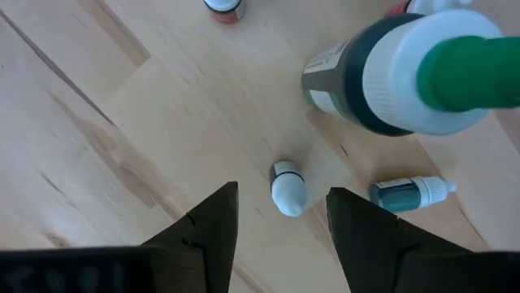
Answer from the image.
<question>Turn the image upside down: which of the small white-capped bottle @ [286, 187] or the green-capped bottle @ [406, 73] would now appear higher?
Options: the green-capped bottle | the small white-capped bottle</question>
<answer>the small white-capped bottle</answer>
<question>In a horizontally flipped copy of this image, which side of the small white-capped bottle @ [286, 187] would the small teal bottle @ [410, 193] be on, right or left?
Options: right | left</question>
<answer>left</answer>
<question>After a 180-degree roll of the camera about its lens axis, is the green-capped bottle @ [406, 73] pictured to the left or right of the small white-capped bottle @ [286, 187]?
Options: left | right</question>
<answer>left</answer>
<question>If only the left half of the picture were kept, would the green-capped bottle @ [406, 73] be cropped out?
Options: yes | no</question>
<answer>yes</answer>
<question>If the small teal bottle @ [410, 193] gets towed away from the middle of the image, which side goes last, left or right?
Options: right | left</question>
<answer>left</answer>
